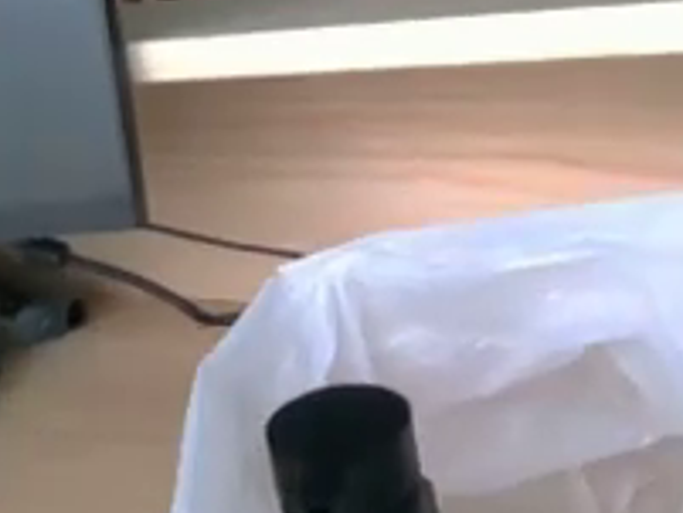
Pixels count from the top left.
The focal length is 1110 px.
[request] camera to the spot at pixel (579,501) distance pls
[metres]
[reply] approx. 0.393m
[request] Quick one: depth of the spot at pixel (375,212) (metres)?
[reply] approx. 0.623m
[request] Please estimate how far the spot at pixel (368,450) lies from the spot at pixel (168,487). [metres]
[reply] approx. 0.300m
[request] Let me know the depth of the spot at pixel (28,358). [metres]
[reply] approx. 0.665m
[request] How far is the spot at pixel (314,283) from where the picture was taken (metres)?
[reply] approx. 0.355m
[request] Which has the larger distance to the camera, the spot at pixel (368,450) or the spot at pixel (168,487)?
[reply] the spot at pixel (168,487)
